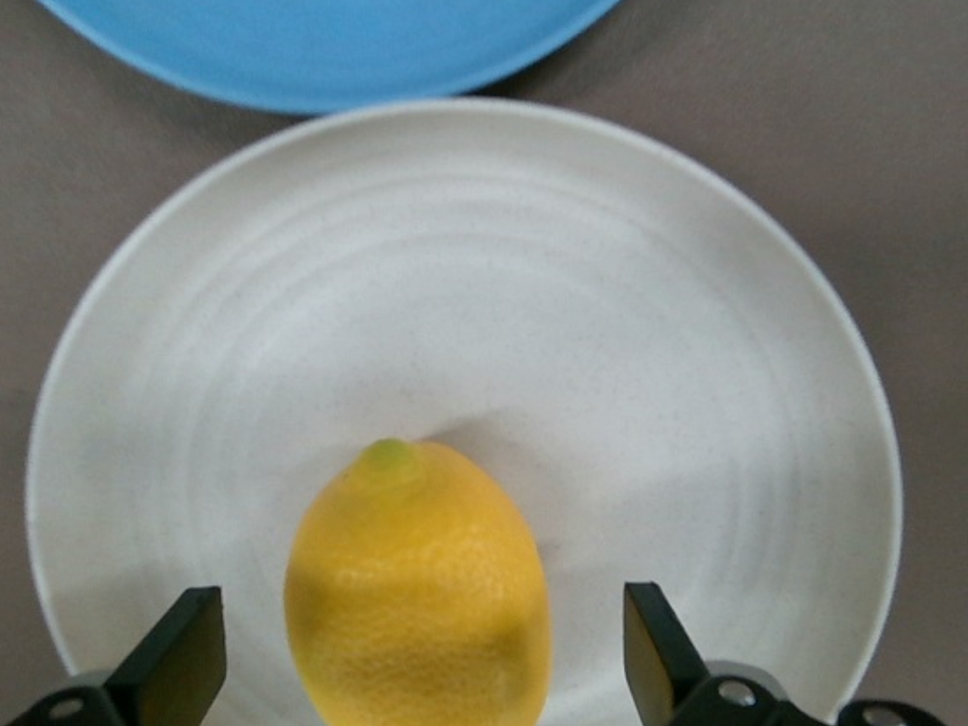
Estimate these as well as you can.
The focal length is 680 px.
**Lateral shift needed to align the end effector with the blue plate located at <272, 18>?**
Left: 1.5 inches

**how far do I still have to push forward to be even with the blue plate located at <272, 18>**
0.8 inches

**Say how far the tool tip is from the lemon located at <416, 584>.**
0.8 inches

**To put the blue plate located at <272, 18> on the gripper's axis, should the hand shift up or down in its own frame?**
Up

